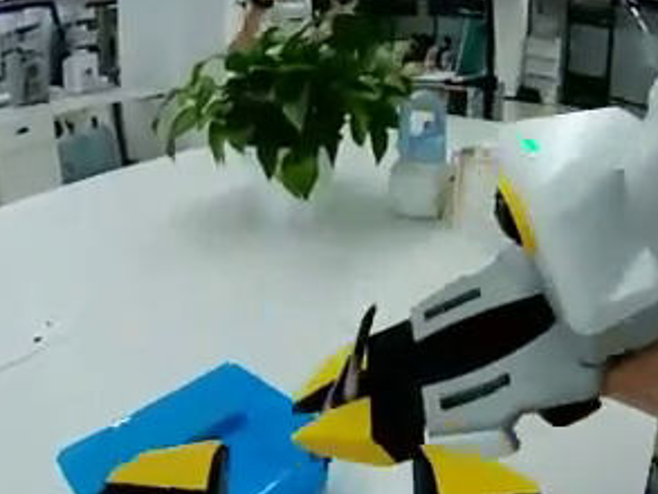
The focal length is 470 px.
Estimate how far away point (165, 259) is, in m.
0.651
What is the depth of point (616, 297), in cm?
11.4
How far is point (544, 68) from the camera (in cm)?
560.3
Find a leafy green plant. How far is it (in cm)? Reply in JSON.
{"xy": [284, 97], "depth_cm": 62.2}
